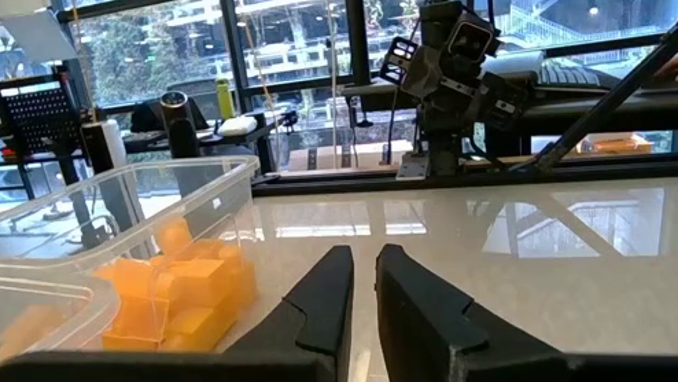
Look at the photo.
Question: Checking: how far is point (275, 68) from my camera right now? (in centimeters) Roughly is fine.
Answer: 339 cm

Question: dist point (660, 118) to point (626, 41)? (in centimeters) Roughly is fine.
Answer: 247 cm

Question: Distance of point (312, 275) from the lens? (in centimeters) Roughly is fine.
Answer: 9 cm

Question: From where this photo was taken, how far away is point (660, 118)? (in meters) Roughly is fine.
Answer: 0.95 m

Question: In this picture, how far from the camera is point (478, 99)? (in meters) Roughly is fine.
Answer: 0.57 m

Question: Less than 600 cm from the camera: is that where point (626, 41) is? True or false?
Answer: true

